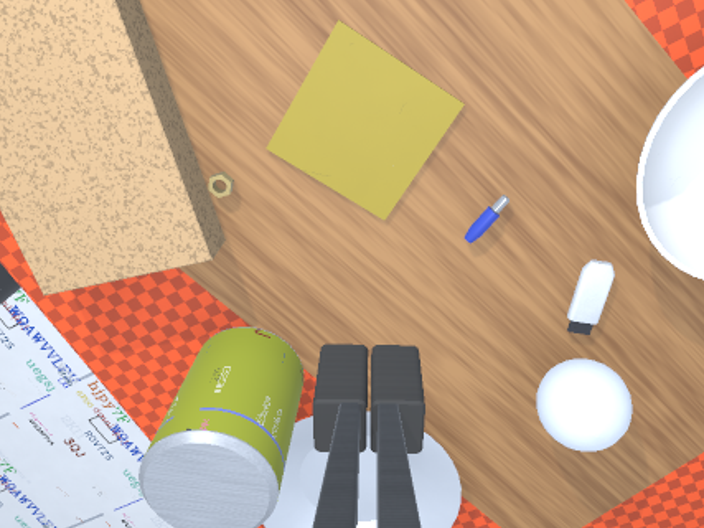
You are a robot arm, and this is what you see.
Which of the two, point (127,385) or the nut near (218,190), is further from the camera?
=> point (127,385)
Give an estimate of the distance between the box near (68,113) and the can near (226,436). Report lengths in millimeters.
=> 186
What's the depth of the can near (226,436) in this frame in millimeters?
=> 304
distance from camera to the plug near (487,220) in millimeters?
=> 351
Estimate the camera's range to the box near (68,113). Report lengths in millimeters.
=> 316
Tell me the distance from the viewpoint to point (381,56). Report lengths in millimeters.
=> 322
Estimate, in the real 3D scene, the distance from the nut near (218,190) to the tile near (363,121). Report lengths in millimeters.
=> 96
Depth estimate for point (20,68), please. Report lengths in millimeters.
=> 308
